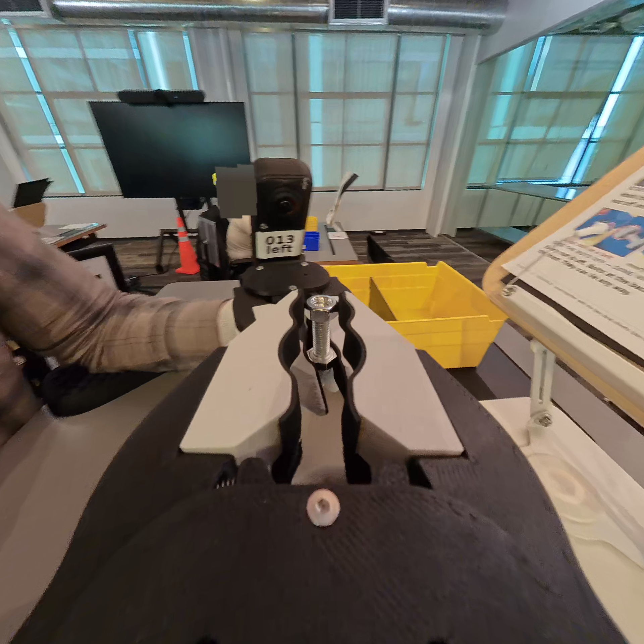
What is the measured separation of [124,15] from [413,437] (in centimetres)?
520.8

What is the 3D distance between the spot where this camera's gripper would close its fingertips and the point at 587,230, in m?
0.27

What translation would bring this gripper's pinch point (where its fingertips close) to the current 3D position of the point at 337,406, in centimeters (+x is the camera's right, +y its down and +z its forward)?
(2.0, 12.8, 21.1)

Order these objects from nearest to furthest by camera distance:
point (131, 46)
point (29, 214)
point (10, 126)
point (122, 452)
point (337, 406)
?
point (122, 452) → point (337, 406) → point (29, 214) → point (131, 46) → point (10, 126)

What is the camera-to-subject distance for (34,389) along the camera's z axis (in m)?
0.36

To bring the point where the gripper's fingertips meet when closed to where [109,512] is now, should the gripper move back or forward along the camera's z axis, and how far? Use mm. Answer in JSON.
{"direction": "back", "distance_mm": 100}

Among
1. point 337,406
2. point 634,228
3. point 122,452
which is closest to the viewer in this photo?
point 122,452

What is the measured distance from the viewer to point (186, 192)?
3.39 metres

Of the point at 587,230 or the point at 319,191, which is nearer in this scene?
the point at 587,230

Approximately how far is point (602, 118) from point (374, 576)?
6861mm

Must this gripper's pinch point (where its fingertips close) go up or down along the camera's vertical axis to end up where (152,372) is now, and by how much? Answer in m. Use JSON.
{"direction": "down", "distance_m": 0.089}

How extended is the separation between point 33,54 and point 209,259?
188.82 inches

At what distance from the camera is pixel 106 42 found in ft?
12.06

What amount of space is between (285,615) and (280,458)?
0.28m

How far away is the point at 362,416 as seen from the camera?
0.234ft

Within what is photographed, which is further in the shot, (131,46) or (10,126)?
(10,126)

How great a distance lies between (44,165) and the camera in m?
4.36

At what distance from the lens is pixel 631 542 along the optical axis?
228mm

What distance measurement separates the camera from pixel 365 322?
0.11 meters

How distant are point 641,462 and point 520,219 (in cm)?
569.5

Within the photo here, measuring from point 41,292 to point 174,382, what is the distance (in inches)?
7.31

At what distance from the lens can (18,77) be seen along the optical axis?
380.0 centimetres

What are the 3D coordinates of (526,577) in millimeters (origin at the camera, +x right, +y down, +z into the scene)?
(32, 40, 42)

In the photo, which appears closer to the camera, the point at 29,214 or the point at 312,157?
the point at 29,214

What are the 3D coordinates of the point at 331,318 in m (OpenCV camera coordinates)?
(0.007, -0.003, 0.190)

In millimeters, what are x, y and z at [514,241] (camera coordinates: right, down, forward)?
(2842, -1189, 3999)

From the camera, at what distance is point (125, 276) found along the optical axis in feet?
11.75
